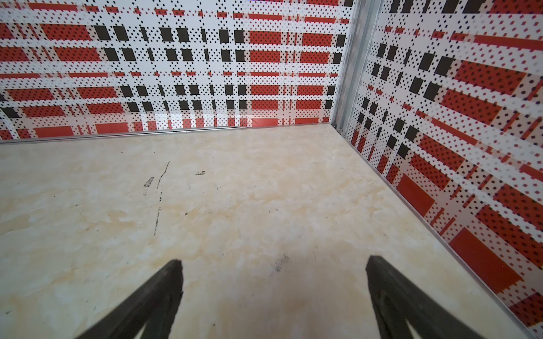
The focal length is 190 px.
How far is the surface at (199, 25) from the surface at (130, 87)? I need it in meters. A rough figure will do. -> It comes to 0.20m.
How far away from the viewer does the surface at (383, 132) sit? I need it in meters. A rough figure will do. -> Around 0.39m.
The surface at (130, 87) and the surface at (193, 188): which is further from the camera? -> The surface at (130, 87), I'd say.
Distance of the surface at (58, 246) from the lens? I need it in meters. A rough figure will do. -> Close to 0.21m.
distance from camera to the surface at (199, 25)? I need it in meters. A rough figure will do. -> It's 0.37m away.
Which sits further from the lens, the surface at (77, 117) or the surface at (77, 187)? -> The surface at (77, 117) is further.
Quick check: how far is the surface at (77, 117) from the surface at (58, 246)? I need it in meters. A rough figure will do. -> Around 0.34m.
